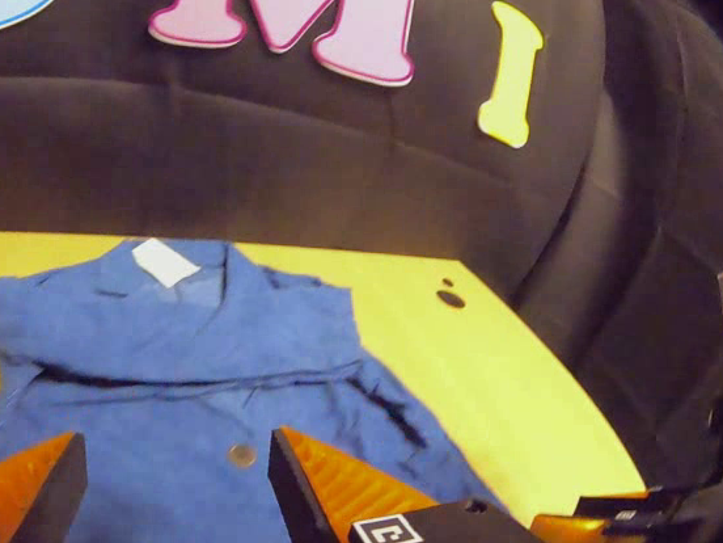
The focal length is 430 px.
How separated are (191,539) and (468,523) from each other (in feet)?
0.65

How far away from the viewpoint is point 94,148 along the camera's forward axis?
0.40 metres

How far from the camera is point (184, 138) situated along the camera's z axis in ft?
1.47

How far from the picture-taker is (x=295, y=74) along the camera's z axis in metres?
0.46

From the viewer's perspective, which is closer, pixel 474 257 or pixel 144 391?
pixel 144 391

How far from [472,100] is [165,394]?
615 millimetres

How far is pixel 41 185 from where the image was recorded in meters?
0.38

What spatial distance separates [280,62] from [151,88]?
0.512 feet

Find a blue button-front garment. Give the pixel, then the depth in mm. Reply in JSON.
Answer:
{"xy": [176, 428], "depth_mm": 255}

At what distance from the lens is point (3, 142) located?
0.32 metres

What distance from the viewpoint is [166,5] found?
0.33m

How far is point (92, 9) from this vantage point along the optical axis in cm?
29.4

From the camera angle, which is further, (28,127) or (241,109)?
(241,109)

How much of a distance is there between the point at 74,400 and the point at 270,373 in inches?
6.37

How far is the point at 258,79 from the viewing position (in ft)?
1.45

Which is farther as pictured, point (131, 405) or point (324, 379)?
point (324, 379)

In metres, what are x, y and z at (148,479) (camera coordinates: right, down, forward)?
(-0.122, 0.153, 0.210)

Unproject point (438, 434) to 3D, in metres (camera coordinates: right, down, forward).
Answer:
(0.080, 0.155, 0.346)
